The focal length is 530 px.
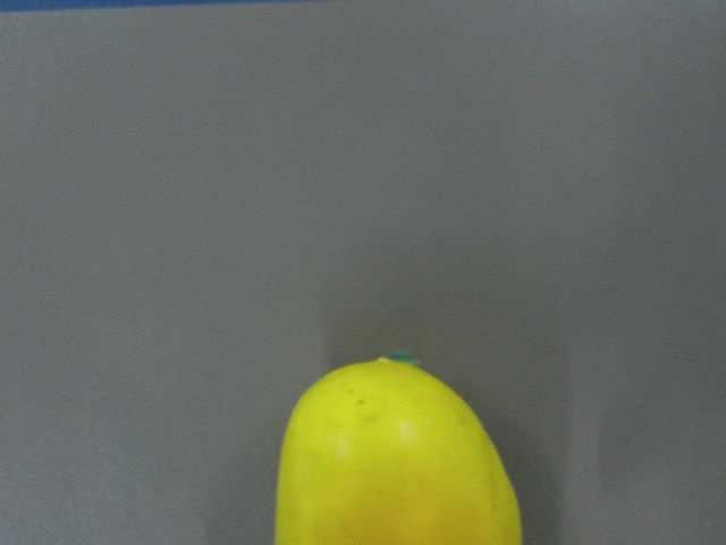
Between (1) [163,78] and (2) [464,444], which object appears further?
(1) [163,78]

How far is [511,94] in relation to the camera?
0.168 m

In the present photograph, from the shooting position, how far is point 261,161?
167 mm

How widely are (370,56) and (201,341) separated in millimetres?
105

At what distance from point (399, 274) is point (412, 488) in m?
0.070

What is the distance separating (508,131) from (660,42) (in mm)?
57

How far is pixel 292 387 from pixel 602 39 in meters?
0.149

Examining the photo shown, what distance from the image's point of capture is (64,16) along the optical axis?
165mm

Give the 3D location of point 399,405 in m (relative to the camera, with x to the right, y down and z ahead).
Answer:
(0.009, 0.031, 0.124)

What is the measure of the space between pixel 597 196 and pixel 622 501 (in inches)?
3.87

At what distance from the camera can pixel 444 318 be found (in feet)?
0.553

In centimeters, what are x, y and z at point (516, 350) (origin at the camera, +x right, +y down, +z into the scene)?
(4.9, 2.4, 16.9)

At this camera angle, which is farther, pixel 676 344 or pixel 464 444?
pixel 676 344

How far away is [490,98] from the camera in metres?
0.168

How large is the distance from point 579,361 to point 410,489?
3.20 inches

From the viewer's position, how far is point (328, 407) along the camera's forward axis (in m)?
0.128

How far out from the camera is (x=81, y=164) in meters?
0.166

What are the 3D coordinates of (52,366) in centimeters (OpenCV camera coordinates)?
(-9.9, 2.9, 16.7)

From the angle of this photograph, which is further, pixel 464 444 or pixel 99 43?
pixel 99 43

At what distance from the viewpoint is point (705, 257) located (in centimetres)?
17.0

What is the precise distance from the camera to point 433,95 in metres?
0.168
